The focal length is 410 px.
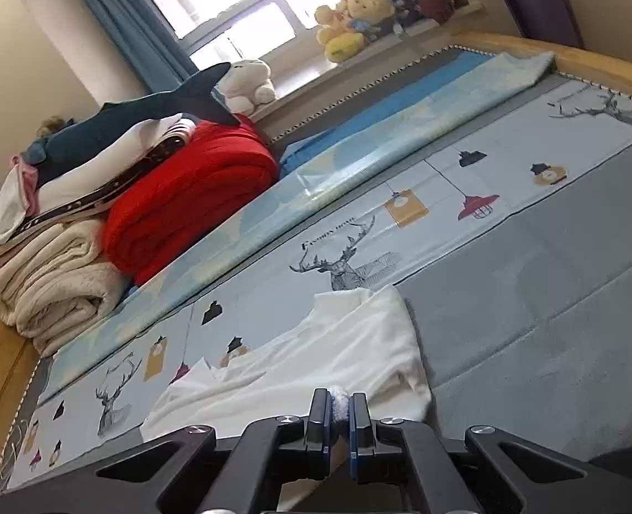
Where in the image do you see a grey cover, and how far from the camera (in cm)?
(594, 287), 40.0 cm

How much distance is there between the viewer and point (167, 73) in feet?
6.245

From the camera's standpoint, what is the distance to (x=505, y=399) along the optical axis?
0.370m

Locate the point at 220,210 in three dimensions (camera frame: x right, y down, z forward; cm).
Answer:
(-28.1, -14.1, 119.2)

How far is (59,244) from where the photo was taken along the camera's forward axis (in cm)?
120.5

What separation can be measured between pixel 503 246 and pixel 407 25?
1.310 meters

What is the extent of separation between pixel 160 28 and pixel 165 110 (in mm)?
1095

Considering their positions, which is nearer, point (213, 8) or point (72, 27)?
point (72, 27)

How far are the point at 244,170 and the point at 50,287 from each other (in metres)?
0.779

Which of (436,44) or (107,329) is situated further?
(436,44)

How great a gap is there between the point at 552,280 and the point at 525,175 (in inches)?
9.99

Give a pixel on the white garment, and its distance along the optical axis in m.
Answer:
(345, 353), 0.525 m

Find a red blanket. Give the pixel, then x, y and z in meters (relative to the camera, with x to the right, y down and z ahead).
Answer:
(185, 204), at (-0.376, -0.156, 1.150)

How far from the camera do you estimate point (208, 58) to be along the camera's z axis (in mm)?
2213

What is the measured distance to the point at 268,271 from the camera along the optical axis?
33.96 inches

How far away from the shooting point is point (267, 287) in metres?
0.815

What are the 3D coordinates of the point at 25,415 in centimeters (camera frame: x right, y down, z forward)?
(-105.2, 52.1, 112.3)

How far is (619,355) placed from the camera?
12.76 inches

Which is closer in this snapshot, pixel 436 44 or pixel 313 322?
pixel 313 322

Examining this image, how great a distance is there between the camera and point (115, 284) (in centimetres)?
124.0
